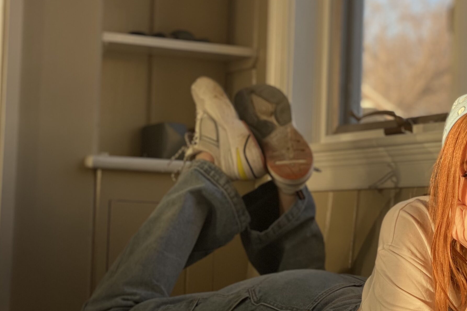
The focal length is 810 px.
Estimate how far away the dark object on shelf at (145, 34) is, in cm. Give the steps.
Edge pixels: (129, 31), (166, 35)
Real size: about 13.0 cm
Apparent size = sqrt((166 - 129)^2 + (35 - 31)^2) = 37 px
Depth = focal length * real size / apparent size = 810 * 13.0 / 37 = 284.6 cm
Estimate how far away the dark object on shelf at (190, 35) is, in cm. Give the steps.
Edge pixels: (168, 35), (208, 39)
Real size: about 14.1 cm
Apparent size = sqrt((208 - 168)^2 + (39 - 35)^2) = 40 px
Depth = focal length * real size / apparent size = 810 * 14.1 / 40 = 285.5 cm
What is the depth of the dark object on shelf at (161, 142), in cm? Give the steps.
Edge pixels: (141, 140), (185, 140)
Real size: about 15.1 cm
Apparent size = 185 - 141 = 44 px
Depth = focal length * real size / apparent size = 810 * 15.1 / 44 = 278.0 cm
